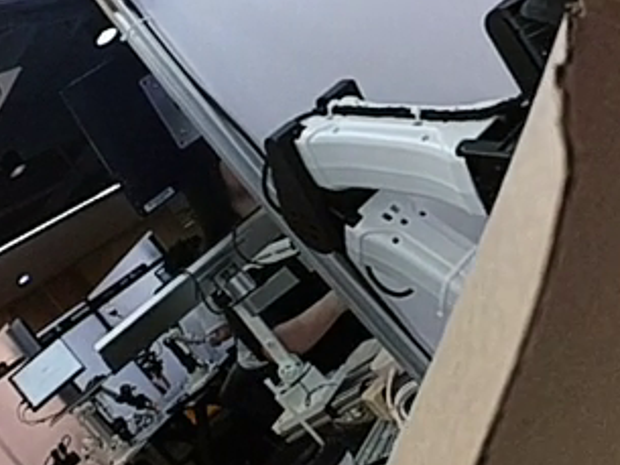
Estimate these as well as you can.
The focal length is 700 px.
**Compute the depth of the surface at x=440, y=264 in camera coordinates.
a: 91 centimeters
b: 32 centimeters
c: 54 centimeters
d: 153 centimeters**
c

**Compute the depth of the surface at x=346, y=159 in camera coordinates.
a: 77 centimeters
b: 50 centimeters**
b

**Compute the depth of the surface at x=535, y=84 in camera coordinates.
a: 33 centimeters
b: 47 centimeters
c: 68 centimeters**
a

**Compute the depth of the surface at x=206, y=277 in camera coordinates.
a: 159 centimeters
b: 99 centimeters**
b

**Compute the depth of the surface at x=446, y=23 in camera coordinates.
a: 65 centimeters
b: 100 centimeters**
a

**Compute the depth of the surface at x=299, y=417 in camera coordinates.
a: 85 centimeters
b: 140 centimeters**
b

